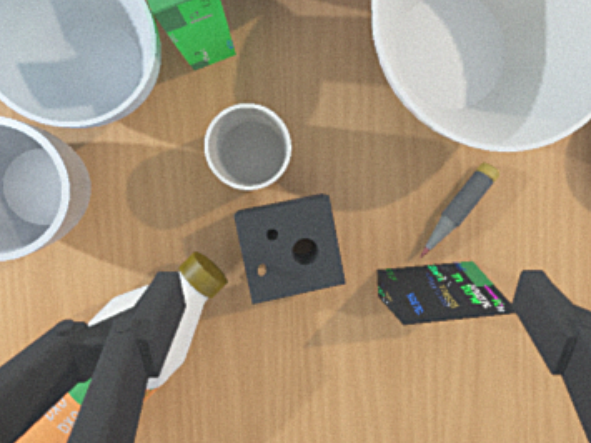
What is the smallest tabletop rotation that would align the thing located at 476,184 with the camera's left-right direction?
51 degrees.
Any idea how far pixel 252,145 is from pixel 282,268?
9 centimetres.
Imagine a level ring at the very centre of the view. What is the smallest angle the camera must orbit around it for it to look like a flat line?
83 degrees.
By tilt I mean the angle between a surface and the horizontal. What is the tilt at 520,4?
62 degrees.
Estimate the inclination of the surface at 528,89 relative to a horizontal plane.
63 degrees.
